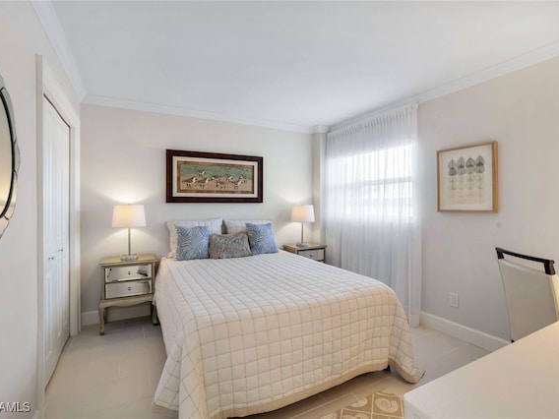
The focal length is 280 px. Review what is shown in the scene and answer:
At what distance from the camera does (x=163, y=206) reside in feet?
11.6

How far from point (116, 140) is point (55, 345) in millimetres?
2171

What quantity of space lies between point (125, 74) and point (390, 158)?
2.99 m

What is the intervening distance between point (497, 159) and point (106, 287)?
3976 mm

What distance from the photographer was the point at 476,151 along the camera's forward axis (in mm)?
2668

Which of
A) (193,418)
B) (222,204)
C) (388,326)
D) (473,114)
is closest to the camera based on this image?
(193,418)

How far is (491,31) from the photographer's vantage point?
2010 millimetres

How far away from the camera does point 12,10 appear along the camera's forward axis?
1374 millimetres

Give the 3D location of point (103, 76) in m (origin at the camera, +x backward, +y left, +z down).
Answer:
(-2.68, 1.69, -1.28)

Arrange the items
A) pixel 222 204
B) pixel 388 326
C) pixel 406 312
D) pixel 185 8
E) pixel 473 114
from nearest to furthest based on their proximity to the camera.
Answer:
1. pixel 185 8
2. pixel 388 326
3. pixel 473 114
4. pixel 406 312
5. pixel 222 204

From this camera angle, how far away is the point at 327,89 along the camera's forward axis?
3.00m

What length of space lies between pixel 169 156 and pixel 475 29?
10.6ft

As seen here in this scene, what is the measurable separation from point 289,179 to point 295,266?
191cm

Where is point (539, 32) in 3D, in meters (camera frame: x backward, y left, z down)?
(-2.03, -1.86, -1.26)

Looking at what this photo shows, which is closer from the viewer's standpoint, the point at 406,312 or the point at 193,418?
the point at 193,418

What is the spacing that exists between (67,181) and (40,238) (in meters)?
1.27

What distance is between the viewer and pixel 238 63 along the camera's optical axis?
2.44 metres

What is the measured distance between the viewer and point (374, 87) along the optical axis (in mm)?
2939

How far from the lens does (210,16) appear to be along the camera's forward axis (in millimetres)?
1839

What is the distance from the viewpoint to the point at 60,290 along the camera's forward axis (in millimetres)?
2476

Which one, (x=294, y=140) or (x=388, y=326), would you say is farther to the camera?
(x=294, y=140)

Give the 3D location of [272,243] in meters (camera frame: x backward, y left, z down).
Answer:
(-3.57, 0.10, 0.43)

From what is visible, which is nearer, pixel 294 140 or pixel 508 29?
pixel 508 29
